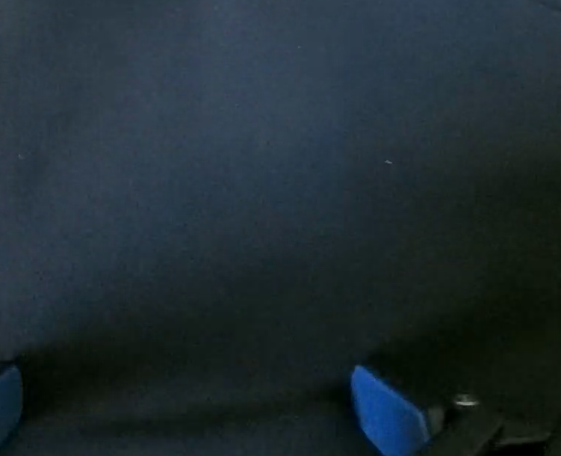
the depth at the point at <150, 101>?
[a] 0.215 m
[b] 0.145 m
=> b
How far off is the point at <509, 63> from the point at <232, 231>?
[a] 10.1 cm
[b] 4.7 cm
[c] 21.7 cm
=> a
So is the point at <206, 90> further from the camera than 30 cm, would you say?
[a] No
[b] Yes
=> a
